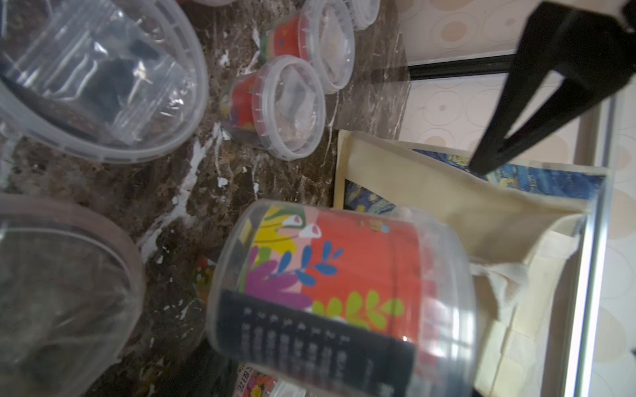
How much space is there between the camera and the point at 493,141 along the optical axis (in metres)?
0.127

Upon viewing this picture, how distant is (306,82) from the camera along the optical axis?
6.75 inches

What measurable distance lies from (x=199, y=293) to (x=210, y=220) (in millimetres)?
59

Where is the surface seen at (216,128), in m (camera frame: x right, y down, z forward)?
(-0.082, -0.052, 0.182)

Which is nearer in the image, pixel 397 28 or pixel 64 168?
pixel 64 168

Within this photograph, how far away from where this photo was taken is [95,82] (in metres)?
0.079

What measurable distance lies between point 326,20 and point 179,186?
0.167m

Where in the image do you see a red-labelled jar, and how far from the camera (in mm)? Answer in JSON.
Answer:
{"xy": [344, 291], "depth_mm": 58}

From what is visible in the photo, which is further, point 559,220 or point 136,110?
point 559,220

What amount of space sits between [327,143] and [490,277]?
0.247 metres

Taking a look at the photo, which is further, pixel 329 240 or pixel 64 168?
pixel 64 168

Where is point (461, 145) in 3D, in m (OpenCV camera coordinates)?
(0.398, -0.132, 0.611)

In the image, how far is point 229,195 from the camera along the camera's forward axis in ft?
0.662

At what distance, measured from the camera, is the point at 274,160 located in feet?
0.796

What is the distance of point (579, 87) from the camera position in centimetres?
12.1

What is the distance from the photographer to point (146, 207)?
15.0 cm

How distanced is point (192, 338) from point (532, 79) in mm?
286

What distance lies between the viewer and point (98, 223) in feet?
0.281
